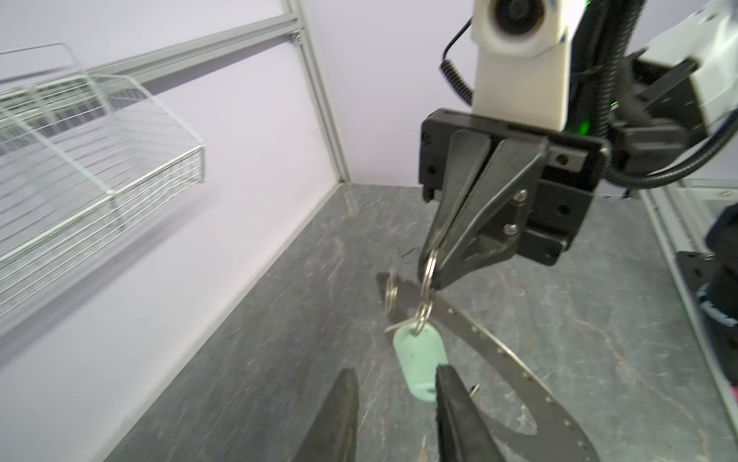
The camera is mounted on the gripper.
In this image, which is closer: the surface at (53, 337) or the surface at (723, 257)?

The surface at (723, 257).

Would you say the surface at (543, 215) lies more than 98 millimetres from where the camera is?

Yes.

What's the distance to the surface at (541, 92) from the camera position? No need to be exact. Spell it out.

One hundred thirty-two millimetres.

What's the distance from my viewpoint to the surface at (639, 55)? No need to be exact. Spell it out.

Two hundred seven millimetres.

Where along the depth axis is the surface at (166, 318), counting from the camera? No need to be exact. Spell it out.

Five hundred twenty-six millimetres.

How far does the surface at (642, 68) lie from the point of view of this shot? No need to be exact. Spell it out.

Two hundred millimetres.

